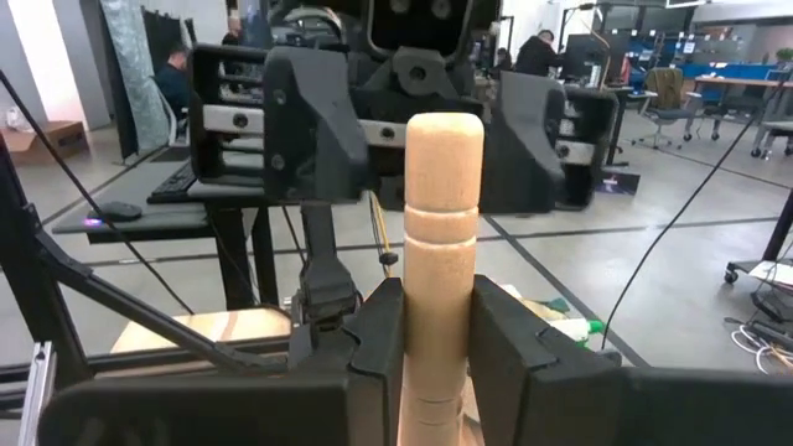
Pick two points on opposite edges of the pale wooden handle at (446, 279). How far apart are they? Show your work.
Real size ~ 1.6 cm
Endpoints: (404, 278), (472, 281)
Size in pixels = sqrt((472 - 404)**2 + (281 - 278)**2) = 68 px
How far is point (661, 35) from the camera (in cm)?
557.4
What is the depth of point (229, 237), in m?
1.04
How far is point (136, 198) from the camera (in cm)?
110.4
